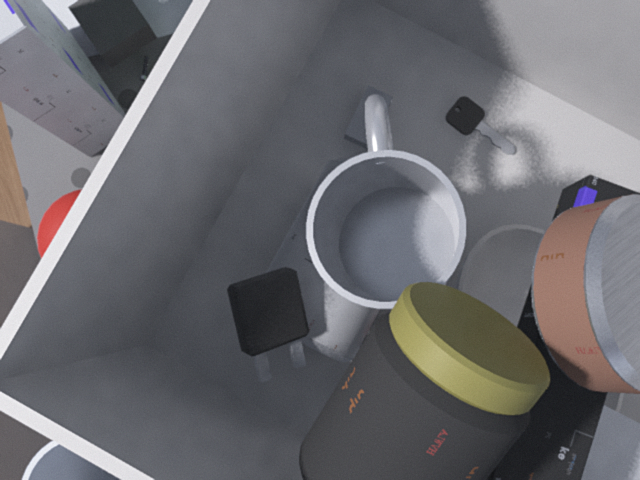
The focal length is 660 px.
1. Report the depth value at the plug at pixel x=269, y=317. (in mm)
354 millimeters
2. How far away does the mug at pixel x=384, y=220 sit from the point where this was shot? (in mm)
376 millimeters
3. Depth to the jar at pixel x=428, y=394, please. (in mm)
237 millimeters
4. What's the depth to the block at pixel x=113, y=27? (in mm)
451 millimeters
